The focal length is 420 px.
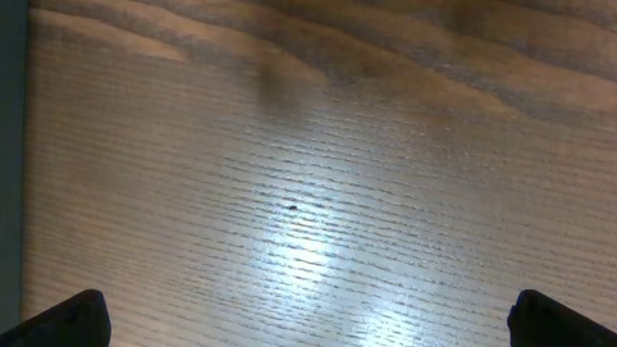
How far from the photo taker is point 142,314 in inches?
8.12

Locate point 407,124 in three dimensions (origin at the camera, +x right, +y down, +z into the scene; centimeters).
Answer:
(3.9, -1.9, 16.6)

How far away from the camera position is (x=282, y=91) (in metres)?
0.169

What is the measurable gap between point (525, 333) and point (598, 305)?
11.5 centimetres

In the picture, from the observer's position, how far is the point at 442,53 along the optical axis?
0.157 metres

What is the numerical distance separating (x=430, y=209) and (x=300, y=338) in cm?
8.7

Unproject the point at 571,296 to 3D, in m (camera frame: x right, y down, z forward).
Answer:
(0.109, 0.051, 0.173)

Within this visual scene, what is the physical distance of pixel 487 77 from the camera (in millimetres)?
157

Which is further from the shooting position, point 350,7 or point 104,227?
point 104,227

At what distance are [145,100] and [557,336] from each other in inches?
6.56

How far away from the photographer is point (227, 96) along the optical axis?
0.568ft

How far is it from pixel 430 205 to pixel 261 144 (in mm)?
75

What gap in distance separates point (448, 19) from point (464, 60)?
16 millimetres

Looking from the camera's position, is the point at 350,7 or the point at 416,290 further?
the point at 416,290

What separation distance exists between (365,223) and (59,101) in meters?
0.147

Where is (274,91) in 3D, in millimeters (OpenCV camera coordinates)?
(-14, -34, 170)

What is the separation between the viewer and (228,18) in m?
0.165

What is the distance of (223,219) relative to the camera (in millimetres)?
187

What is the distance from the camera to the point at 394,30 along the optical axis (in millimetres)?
158

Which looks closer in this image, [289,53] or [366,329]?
[289,53]

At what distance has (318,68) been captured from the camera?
0.165 metres
